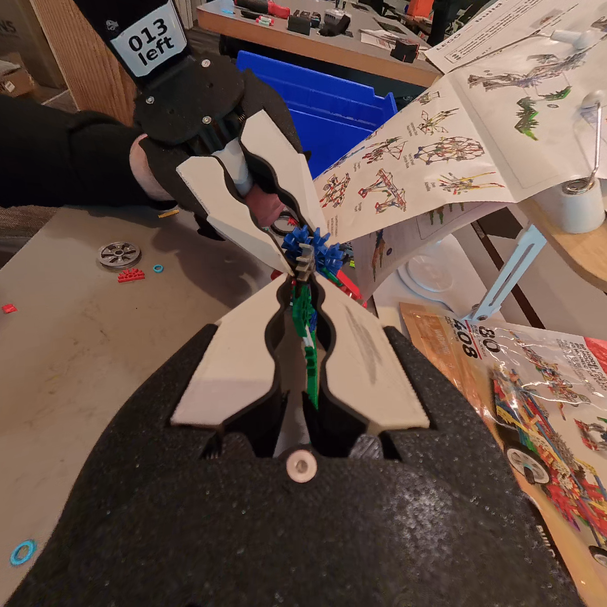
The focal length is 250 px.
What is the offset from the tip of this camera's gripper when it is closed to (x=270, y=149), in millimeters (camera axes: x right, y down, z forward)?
(-21, -81, 6)

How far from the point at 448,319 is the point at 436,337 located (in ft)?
0.133

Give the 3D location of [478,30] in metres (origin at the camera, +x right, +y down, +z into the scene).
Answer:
(0.195, -0.305, 0.284)

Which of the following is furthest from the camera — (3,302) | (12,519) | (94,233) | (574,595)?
(94,233)

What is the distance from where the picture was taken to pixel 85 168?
26.8 centimetres

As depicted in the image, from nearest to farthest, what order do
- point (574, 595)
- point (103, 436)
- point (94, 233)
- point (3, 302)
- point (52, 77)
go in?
point (574, 595), point (103, 436), point (3, 302), point (94, 233), point (52, 77)

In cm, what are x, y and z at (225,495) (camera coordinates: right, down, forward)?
(-1.4, 3.5, 4.7)

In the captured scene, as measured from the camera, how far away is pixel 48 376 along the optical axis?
19.5 cm

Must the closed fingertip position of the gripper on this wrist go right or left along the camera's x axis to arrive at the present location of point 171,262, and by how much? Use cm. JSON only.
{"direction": "left", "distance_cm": 14.5}

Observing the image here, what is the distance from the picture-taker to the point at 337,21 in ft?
2.650

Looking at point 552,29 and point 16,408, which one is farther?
point 552,29

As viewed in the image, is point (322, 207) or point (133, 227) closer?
point (322, 207)

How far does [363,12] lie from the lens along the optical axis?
134.9 cm

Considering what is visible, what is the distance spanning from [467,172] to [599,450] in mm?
279

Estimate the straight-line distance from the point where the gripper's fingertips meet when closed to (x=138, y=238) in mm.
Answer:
242

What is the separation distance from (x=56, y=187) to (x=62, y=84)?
2.885m

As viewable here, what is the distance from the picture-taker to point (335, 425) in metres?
0.074

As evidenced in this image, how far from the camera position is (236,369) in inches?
3.06

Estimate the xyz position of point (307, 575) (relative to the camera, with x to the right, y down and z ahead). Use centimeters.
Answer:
(0.1, 4.1, 3.9)

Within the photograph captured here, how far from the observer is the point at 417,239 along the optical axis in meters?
0.200

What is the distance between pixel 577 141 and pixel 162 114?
0.824ft

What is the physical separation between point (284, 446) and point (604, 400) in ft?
1.095

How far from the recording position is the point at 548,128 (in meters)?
0.161

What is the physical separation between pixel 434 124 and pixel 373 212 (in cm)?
9.9

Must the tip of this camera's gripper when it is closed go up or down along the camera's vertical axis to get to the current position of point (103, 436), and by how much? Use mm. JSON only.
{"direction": "down", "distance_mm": 46}

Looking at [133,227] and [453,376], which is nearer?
[453,376]

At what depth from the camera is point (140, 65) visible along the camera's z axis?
6.09 inches
